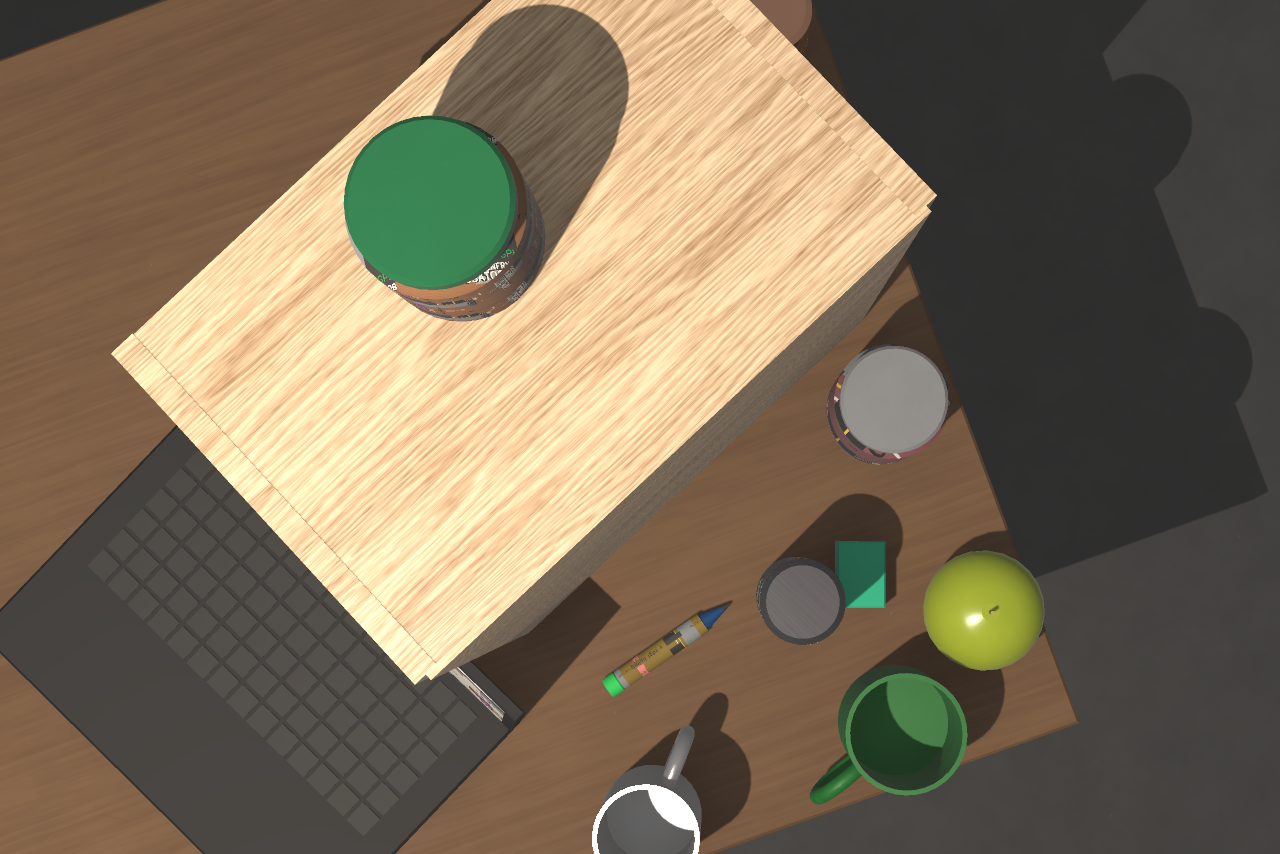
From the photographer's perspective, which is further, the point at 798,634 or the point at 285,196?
the point at 798,634

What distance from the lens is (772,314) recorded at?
94.8 centimetres

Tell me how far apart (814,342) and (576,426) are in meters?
0.225

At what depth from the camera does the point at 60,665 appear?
142.1 centimetres

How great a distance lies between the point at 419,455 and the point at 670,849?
0.544m

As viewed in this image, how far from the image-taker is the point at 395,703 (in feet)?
4.625

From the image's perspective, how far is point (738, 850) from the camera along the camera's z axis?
2.139 meters

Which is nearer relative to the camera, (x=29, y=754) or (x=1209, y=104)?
(x=29, y=754)

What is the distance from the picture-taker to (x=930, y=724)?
4.605ft

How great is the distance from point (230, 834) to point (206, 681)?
0.104 metres

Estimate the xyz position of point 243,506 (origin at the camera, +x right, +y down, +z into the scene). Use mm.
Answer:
(-270, 54, 1421)

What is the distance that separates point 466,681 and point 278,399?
38.6 centimetres

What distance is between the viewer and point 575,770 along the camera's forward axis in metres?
1.416

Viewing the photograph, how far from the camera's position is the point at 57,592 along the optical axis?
142.4cm

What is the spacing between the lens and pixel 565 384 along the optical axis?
37.39 inches

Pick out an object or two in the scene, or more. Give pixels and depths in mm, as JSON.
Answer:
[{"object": "mug", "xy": [896, 734], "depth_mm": 1404}, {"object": "laptop", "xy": [239, 675], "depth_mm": 1416}]

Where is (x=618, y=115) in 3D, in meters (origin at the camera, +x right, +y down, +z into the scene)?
(-0.010, -0.142, 0.955)

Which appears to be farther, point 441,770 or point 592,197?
point 441,770
